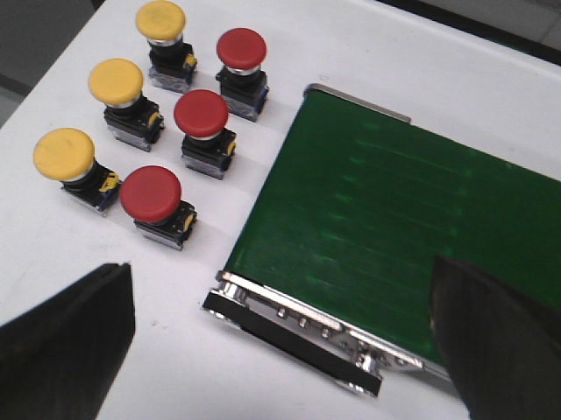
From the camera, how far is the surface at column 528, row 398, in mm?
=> Approximately 70 mm.
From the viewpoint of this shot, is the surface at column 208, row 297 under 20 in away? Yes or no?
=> yes
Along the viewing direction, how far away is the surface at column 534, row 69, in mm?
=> Its depth is about 430 mm.
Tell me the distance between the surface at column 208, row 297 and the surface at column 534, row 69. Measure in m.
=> Estimated: 0.387 m.
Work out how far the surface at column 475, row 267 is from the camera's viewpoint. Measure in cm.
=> Roughly 9.3 cm from the viewpoint.
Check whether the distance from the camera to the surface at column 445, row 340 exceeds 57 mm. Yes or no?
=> yes
